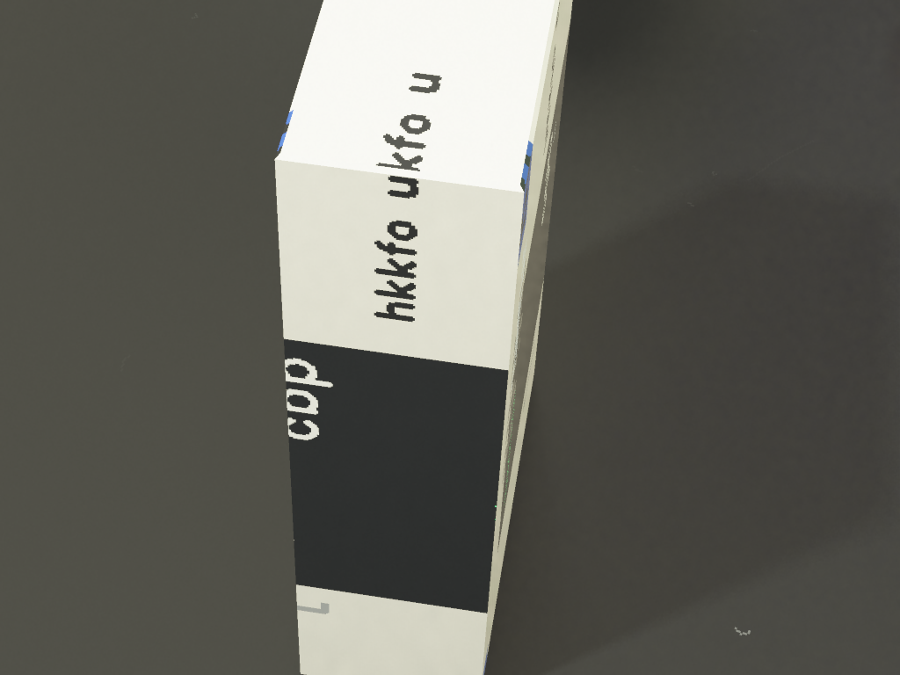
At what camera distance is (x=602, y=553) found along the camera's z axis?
0.457 meters

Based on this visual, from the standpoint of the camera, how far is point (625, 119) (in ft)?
1.817

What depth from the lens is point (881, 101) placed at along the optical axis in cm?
56.2

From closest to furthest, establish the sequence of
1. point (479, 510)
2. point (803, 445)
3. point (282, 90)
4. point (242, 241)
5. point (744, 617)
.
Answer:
point (479, 510)
point (744, 617)
point (803, 445)
point (242, 241)
point (282, 90)

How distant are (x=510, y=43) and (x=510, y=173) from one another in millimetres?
31

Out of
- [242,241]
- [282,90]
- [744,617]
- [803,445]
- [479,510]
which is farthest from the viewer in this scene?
[282,90]

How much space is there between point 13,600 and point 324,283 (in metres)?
0.152

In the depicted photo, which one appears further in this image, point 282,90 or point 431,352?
point 282,90

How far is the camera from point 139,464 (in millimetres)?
469

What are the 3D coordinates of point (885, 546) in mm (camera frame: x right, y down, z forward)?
(103, 49, 461)

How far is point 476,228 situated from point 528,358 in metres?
0.122

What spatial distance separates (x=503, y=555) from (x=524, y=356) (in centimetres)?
6.2

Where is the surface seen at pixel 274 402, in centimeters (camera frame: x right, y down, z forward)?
(-4.4, 1.6, 48.3)

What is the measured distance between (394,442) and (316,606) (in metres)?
0.062

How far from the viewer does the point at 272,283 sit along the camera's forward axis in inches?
20.02

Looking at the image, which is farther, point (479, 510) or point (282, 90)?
point (282, 90)

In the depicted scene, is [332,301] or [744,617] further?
[744,617]

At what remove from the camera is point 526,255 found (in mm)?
347

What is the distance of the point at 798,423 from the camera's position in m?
0.484

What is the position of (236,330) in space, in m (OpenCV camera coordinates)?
(-0.055, -0.002, 0.498)

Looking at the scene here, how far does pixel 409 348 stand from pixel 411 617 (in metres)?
0.087

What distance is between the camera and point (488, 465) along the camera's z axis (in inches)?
14.31

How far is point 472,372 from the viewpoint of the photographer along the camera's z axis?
0.344m
